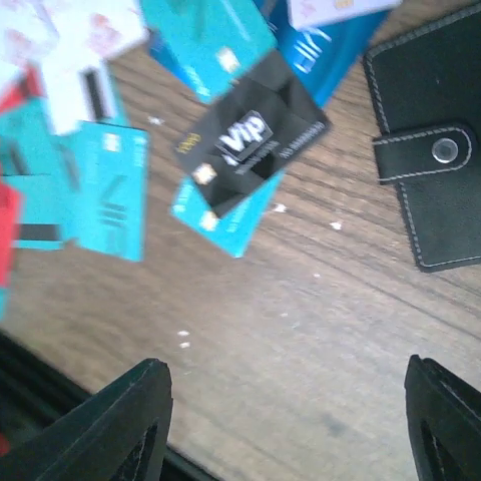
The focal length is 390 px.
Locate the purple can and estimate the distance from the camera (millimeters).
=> no purple can in view
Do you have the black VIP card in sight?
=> yes
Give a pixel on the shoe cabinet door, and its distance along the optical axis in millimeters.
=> no shoe cabinet door in this image
